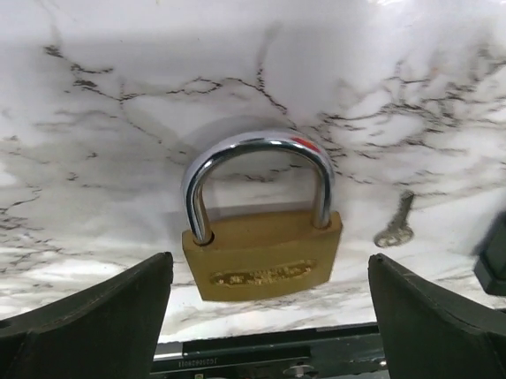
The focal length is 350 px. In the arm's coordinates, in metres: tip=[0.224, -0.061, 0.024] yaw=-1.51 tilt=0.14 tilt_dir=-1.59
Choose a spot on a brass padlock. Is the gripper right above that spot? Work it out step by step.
Brass padlock: pixel (266, 255)
Where the gripper would land: (270, 259)
Error right in the picture ≈ -0.001 m
Error up in the picture ≈ 0.003 m
Picture right, in the arm's axes = (cos(yaw), sin(yaw)) = (cos(-1.51), sin(-1.51)) = (0.061, -0.998)
Picture up, in the arm's axes = (-sin(yaw), cos(yaw)) = (0.998, 0.061)
Move = error right * picture right + error up * picture up = -0.001 * (0.061, -0.998) + 0.003 * (0.998, 0.061) = (0.003, 0.001) m
Target = tip + move = (0.224, -0.061) + (0.003, 0.001) = (0.227, -0.060) m
Distance to move = sqrt(0.003^2 + 0.001^2) = 0.003 m
Lined up (within 0.02 m)? 0.003 < 0.02, so yes
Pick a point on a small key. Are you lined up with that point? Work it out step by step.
Small key: pixel (397, 234)
Where the gripper would land: (270, 259)
Error right in the picture ≈ 0.067 m
Error up in the picture ≈ -0.015 m (measured parallel to the ground, though from here the point appears above the landing spot)
Picture right, in the arm's axes = (cos(yaw), sin(yaw)) = (cos(-1.51), sin(-1.51)) = (0.061, -0.998)
Picture up, in the arm's axes = (-sin(yaw), cos(yaw)) = (0.998, 0.061)
Move = error right * picture right + error up * picture up = 0.067 * (0.061, -0.998) + (-0.015) * (0.998, 0.061) = (-0.011, -0.068) m
Target = tip + move = (0.224, -0.061) + (-0.011, -0.068) = (0.213, -0.129) m
Distance to move = sqrt((-0.011)^2 + (-0.068)^2) = 0.069 m
Lined up (within 0.02 m)? 0.069 >= 0.02, so no
